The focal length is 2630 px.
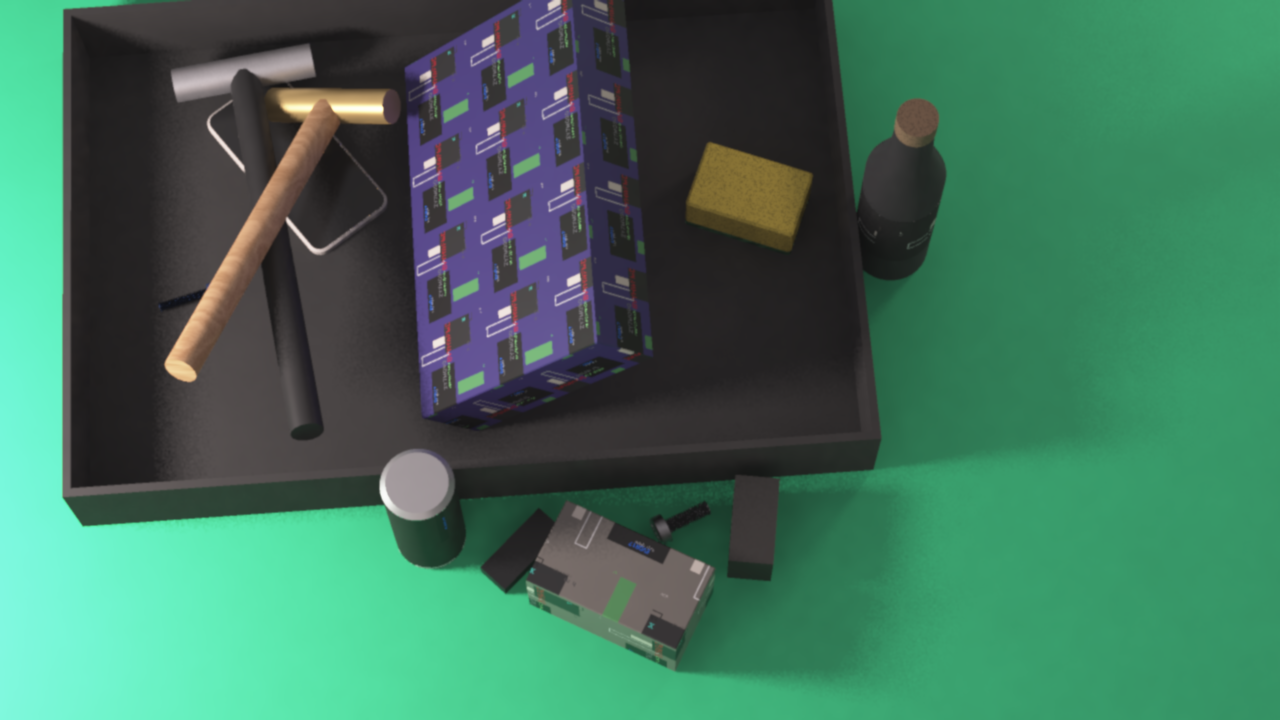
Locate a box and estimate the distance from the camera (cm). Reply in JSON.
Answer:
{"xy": [525, 211], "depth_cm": 193.0}

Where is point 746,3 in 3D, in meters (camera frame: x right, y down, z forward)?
(0.086, -0.287, 2.115)

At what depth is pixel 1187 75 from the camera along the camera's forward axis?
2.113 metres

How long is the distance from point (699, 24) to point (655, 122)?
0.094 meters

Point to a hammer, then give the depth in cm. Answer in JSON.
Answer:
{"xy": [275, 204], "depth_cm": 198.0}

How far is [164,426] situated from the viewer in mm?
2009

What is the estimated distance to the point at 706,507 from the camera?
1.972 metres

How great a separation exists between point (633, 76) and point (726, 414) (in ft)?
0.971

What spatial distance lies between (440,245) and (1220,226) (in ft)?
2.010

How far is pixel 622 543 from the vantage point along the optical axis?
75.12 inches

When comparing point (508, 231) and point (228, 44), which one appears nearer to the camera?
point (508, 231)

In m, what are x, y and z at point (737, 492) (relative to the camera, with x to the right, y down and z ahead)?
(0.072, 0.098, 1.944)

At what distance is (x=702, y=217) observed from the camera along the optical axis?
6.699 ft

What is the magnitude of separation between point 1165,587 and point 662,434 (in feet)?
1.295

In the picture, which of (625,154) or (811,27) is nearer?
(625,154)

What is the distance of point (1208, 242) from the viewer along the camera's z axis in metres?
2.063

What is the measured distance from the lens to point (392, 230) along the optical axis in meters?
2.065

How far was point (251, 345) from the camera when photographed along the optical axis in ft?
6.665
